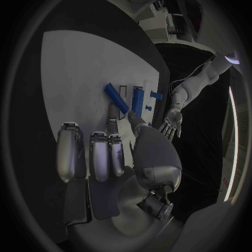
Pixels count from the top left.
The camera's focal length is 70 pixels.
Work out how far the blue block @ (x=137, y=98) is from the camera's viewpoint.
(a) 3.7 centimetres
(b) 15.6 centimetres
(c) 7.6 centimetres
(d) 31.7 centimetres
b
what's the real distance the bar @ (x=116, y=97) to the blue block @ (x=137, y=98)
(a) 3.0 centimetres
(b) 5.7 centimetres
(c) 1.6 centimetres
b
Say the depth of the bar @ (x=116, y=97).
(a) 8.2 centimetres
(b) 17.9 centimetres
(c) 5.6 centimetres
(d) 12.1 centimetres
d
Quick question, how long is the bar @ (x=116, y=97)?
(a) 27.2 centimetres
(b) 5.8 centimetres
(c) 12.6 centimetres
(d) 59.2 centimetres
b
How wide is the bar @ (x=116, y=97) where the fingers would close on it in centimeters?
1.7 centimetres
